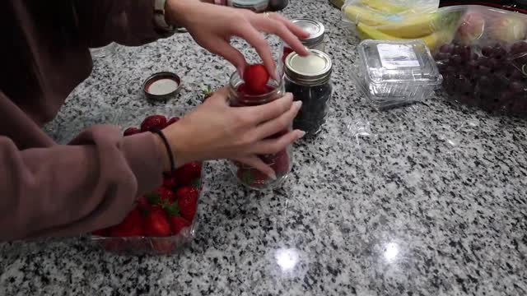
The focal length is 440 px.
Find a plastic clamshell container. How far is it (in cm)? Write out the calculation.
Location: (145, 241)
Edge pixels: (146, 108), (148, 254)
Apparent size = √((148 - 146)² + (254 - 108)²) = 146 px
Real size ≈ 20.1 cm
Depth = focal length × real size / apparent size = 440 × 20.1 / 146 = 60.6 cm
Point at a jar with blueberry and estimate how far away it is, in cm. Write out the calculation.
Location: (310, 88)
Edge pixels: (310, 49), (312, 135)
Apparent size = √((312 - 310)² + (135 - 49)²) = 86 px
Real size ≈ 13.2 cm
Depth = focal length × real size / apparent size = 440 × 13.2 / 86 = 67.5 cm
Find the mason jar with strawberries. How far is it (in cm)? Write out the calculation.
Location: (255, 97)
Edge pixels: (252, 66), (267, 187)
Apparent size = √((267 - 252)² + (187 - 66)²) = 122 px
Real size ≈ 16.4 cm
Depth = focal length × real size / apparent size = 440 × 16.4 / 122 = 59.1 cm
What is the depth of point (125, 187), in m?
0.483
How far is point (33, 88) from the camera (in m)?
0.641
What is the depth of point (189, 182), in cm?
64.3
